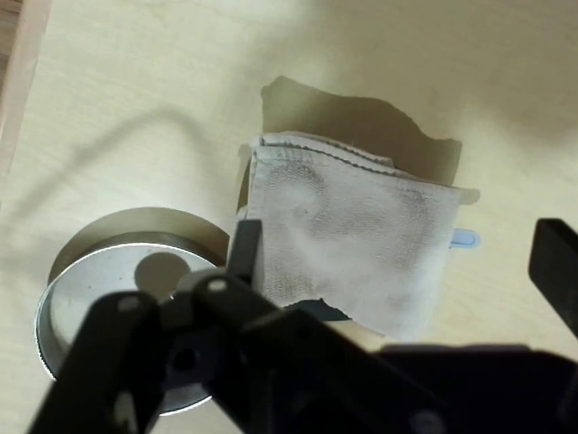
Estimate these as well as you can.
1. the towel at pixel (356, 218), width
(in centimetres) No need to be exact.
20 centimetres
